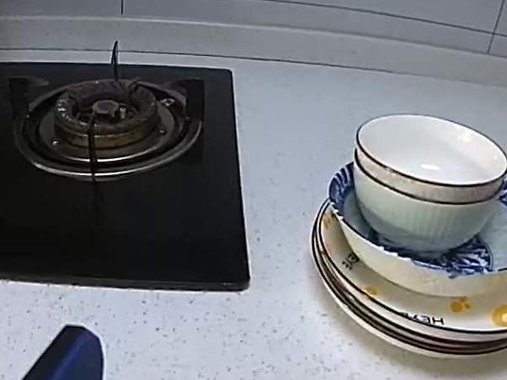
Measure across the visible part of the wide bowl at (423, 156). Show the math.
Actual size ≈ 11.4 cm
Edges: (356, 144), (505, 174)
Size in the image = √((505 - 356)² + (174 - 144)²) = 152 px
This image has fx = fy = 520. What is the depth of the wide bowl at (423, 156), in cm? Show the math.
Distance from the camera = focal length × actual size / size in the image = 520 × 11.4 / 152 = 39.0 cm
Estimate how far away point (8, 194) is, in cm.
41.9
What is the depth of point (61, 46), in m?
0.701
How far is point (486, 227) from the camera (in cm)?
41.8
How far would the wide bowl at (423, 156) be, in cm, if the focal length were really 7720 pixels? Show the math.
Distance from the camera = focal length × actual size / size in the image = 7720 × 11.4 / 152 = 579.0 cm
